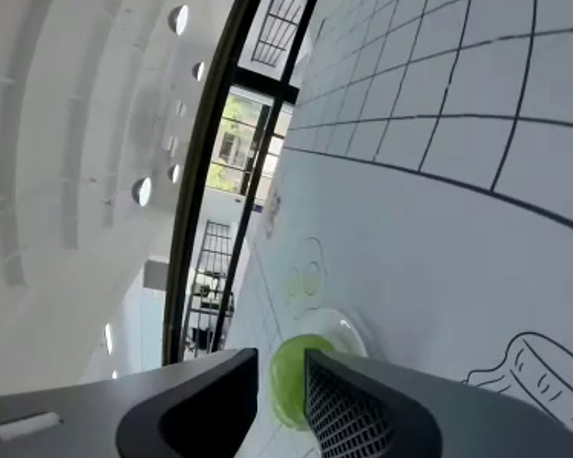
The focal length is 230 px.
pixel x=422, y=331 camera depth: 14 centimeters
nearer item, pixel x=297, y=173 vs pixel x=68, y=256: pixel x=297, y=173
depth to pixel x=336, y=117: 35 centimeters
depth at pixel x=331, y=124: 36 centimeters
